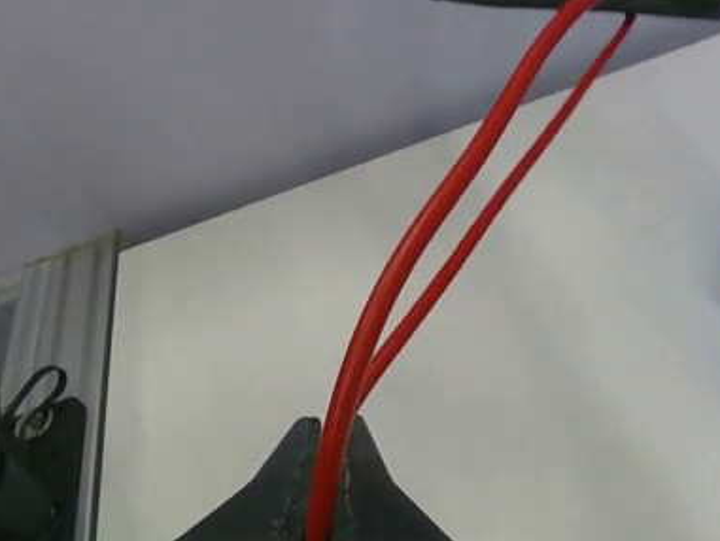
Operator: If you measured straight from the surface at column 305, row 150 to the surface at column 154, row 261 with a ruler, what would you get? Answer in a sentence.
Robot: The distance of the surface at column 305, row 150 from the surface at column 154, row 261 is about 0.161 meters.
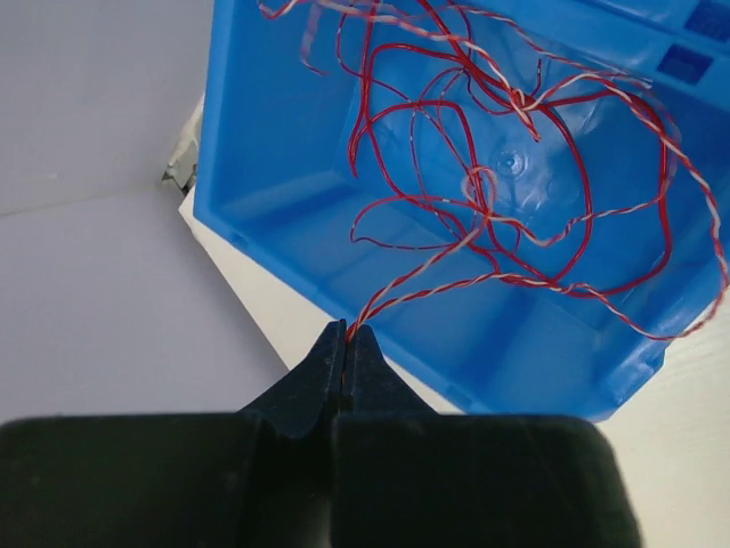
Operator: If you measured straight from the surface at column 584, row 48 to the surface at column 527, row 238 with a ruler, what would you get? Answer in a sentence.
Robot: The distance of the surface at column 584, row 48 from the surface at column 527, row 238 is about 0.145 meters.
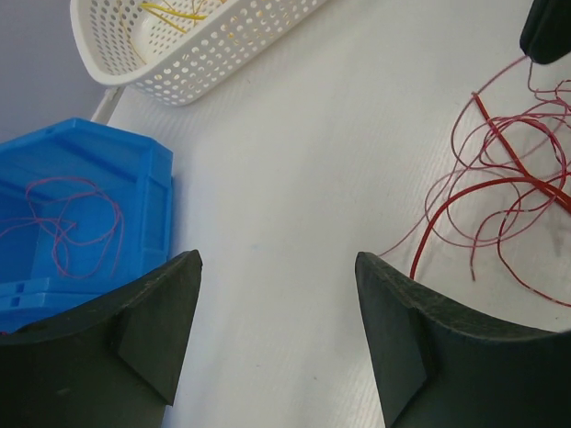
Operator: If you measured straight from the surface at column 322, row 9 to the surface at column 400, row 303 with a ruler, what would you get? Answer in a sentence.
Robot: The distance of the surface at column 322, row 9 from the surface at column 400, row 303 is about 0.387 meters.
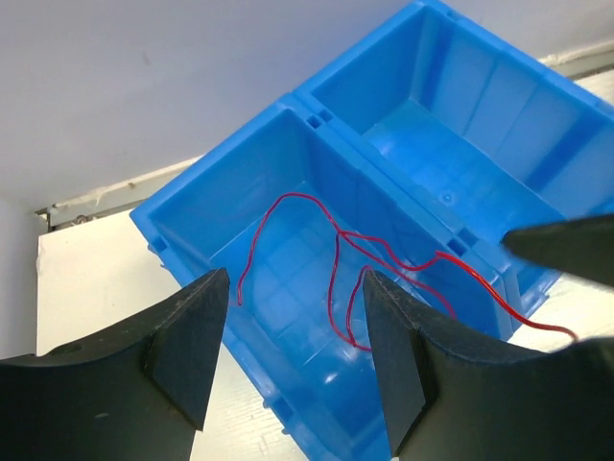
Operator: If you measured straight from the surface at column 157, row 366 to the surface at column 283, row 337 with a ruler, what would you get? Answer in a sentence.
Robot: The distance of the surface at column 157, row 366 from the surface at column 283, row 337 is about 0.256 meters.
